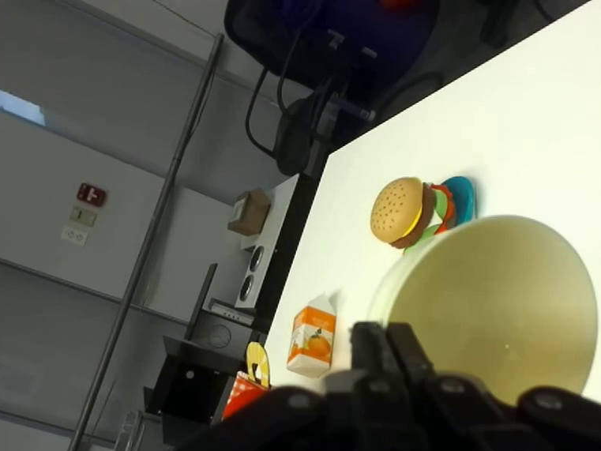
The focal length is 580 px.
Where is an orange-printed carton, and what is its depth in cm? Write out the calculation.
Position in the image: (313, 340)
Endpoints: (307, 376), (316, 299)
Apparent size = √((316 - 307)² + (376 - 299)²) = 78 px
Real size ≈ 9.8 cm
Distance = focal length × real size / apparent size = 580 × 9.8 / 78 = 72.9 cm
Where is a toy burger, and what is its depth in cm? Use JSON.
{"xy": [403, 212], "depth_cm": 53.2}
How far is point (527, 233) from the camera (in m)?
0.188
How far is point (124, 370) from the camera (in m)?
2.819
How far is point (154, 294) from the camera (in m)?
2.823
